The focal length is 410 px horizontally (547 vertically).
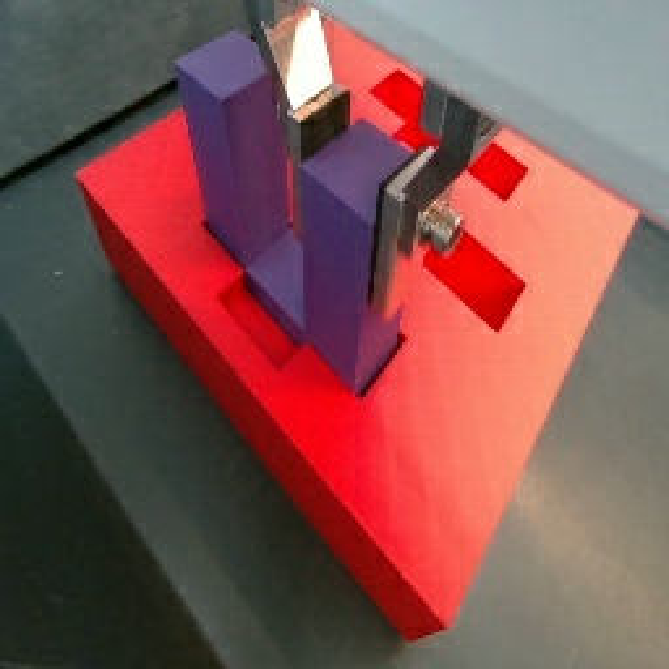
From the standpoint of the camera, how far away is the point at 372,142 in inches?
5.38

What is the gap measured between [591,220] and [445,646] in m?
0.20

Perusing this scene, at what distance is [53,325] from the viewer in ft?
0.75

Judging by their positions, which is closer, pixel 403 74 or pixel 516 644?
pixel 516 644

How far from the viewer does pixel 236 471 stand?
0.21m

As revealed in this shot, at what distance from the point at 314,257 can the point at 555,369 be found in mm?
123

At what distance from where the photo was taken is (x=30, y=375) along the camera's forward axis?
20.6cm

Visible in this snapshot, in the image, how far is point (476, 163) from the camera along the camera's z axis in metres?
0.27

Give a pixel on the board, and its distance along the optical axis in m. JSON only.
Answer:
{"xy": [497, 422], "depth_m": 0.175}

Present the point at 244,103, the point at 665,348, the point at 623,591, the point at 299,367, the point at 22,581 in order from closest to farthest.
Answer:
the point at 22,581 < the point at 244,103 < the point at 299,367 < the point at 623,591 < the point at 665,348

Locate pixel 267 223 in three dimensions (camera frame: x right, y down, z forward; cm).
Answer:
(-2.8, -4.1, 19.7)

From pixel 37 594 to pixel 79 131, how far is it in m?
0.26

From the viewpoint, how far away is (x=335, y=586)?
18.9cm

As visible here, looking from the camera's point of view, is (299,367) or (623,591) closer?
(299,367)

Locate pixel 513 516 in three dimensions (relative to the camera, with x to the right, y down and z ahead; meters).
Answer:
(0.098, 0.070, 0.214)

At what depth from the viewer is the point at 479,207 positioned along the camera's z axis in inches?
9.14

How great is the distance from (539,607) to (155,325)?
230mm

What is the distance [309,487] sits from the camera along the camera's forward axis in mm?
172
